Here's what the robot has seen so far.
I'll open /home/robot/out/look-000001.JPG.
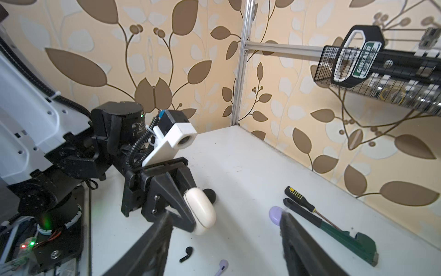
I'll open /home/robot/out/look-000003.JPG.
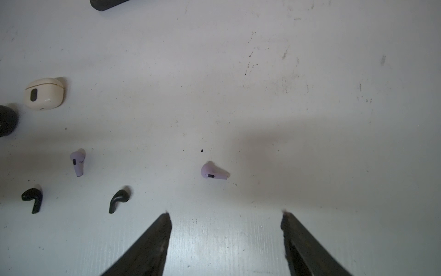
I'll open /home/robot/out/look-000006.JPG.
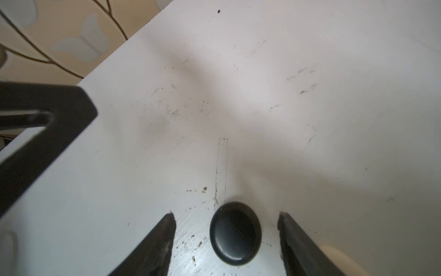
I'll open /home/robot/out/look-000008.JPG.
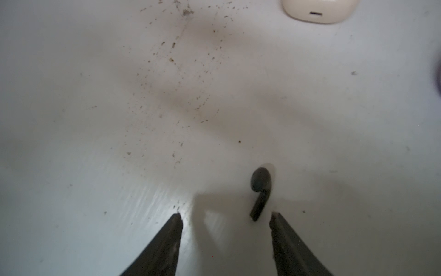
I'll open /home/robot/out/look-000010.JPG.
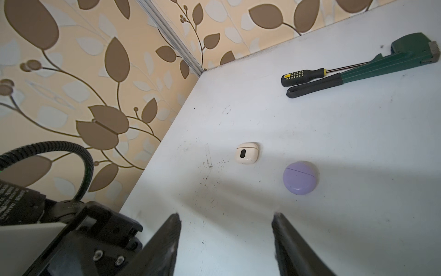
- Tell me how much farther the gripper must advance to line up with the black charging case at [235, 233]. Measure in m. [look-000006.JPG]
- 0.026 meters in the pointing direction.
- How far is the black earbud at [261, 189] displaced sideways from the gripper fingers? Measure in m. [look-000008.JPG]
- Approximately 0.023 meters to the right.
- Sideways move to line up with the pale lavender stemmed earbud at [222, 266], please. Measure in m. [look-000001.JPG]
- About 0.006 meters to the left.
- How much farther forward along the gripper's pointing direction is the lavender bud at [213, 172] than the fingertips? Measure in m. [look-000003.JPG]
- Roughly 0.091 meters ahead of the tips.
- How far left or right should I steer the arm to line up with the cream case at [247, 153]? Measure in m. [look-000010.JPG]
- 0.049 meters to the right, roughly.
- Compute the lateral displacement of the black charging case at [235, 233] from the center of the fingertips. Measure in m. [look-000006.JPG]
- For the black charging case at [235, 233]: 0.010 meters to the right.
